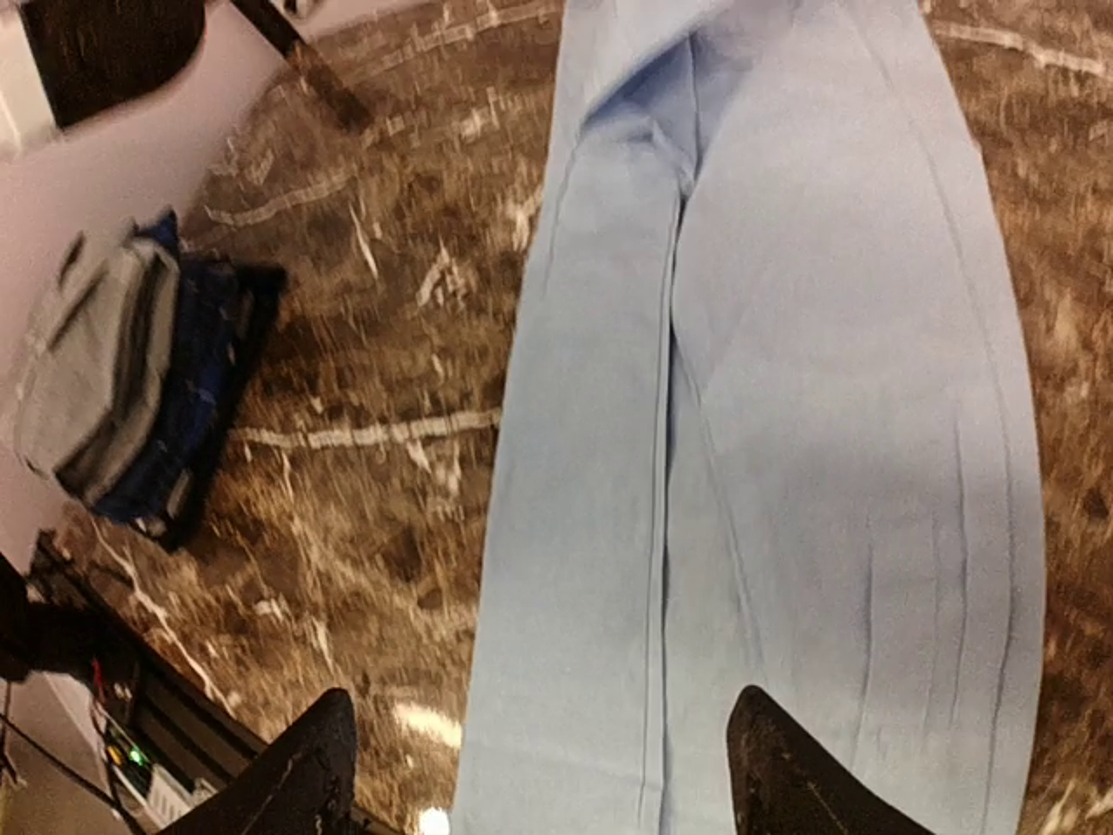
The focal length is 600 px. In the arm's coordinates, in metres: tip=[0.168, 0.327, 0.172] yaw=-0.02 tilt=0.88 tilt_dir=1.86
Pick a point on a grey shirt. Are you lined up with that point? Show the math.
Grey shirt: at (96, 374)
Going straight down, the gripper lands at: (677, 673)
Gap right in the picture ≈ -0.354 m
Gap up in the picture ≈ 0.165 m
Picture right, in the arm's axes = (cos(yaw), sin(yaw)) = (cos(-0.02), sin(-0.02)) = (1.000, -0.020)
Picture up, in the arm's axes = (-sin(yaw), cos(yaw)) = (0.020, 1.000)
Move = gap right × picture right + gap up × picture up = -0.354 × (1.000, -0.020) + 0.165 × (0.020, 1.000) = (-0.351, 0.172) m
Goal = tip + move = (0.168, 0.327) + (-0.351, 0.172) = (-0.183, 0.499) m
Length of the move = √((-0.351)² + 0.172²) = 0.391 m
Lined up (within 0.02 m)? 0.391 ≥ 0.02, so no
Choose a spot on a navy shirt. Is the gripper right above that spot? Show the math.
Navy shirt: at (192, 400)
Going straight down, the gripper lands at: (677, 673)
Gap right in the picture ≈ -0.318 m
Gap up in the picture ≈ 0.166 m
Picture right, in the arm's axes = (cos(yaw), sin(yaw)) = (cos(-0.02), sin(-0.02)) = (1.000, -0.020)
Picture up, in the arm's axes = (-sin(yaw), cos(yaw)) = (0.020, 1.000)
Move = gap right × picture right + gap up × picture up = -0.318 × (1.000, -0.020) + 0.166 × (0.020, 1.000) = (-0.315, 0.172) m
Goal = tip + move = (0.168, 0.327) + (-0.315, 0.172) = (-0.147, 0.499) m
Length of the move = √((-0.315)² + 0.172²) = 0.359 m
Lined up (within 0.02 m)? 0.359 ≥ 0.02, so no
